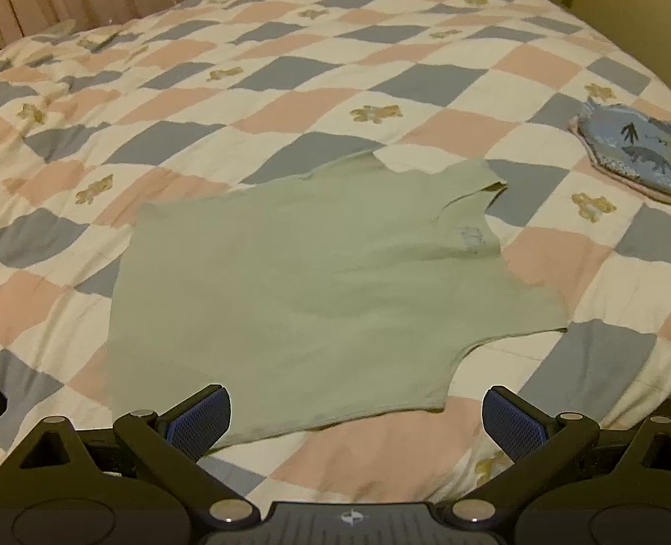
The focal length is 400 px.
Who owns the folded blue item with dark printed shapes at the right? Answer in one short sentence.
The photo can't tell me who owns it.
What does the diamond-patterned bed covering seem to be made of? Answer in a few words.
Soft woven fabric, perhaps cotton
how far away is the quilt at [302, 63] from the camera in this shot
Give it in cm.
I'd say 76.5 cm.
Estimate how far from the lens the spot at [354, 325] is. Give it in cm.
43.0 cm, roughly.
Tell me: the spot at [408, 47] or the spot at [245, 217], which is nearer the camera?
It's the spot at [245, 217].
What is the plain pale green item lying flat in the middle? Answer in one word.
Shirt
